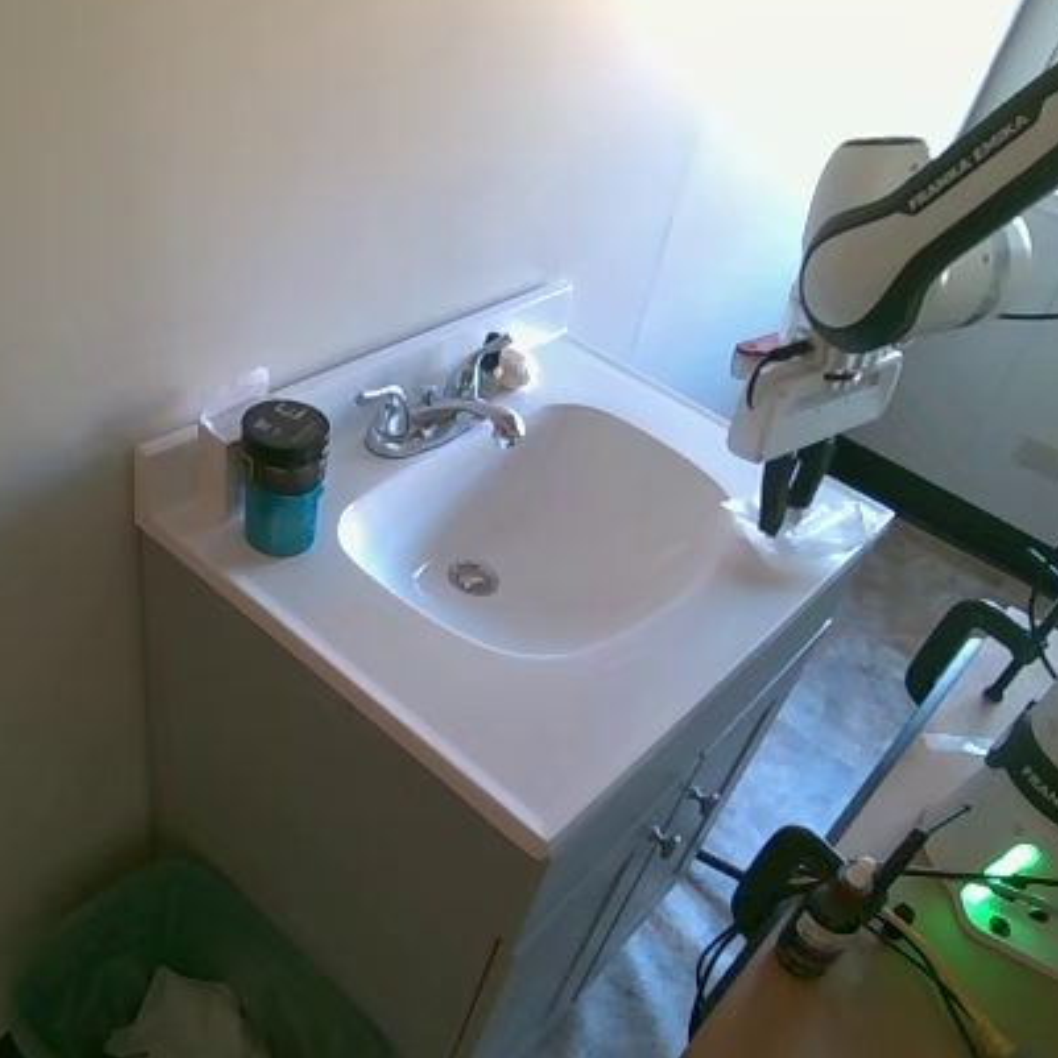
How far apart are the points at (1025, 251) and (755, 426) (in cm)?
22.1
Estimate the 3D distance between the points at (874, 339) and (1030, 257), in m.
0.14
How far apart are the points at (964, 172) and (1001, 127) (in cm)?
3.0
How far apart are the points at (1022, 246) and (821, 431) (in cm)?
21.6
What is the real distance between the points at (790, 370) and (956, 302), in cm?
15.2
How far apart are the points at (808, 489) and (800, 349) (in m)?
0.16
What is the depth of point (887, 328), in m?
0.72
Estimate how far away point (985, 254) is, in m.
0.72
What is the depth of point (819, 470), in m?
0.96
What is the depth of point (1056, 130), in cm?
60.5
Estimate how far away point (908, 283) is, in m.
0.69
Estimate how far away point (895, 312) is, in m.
0.71
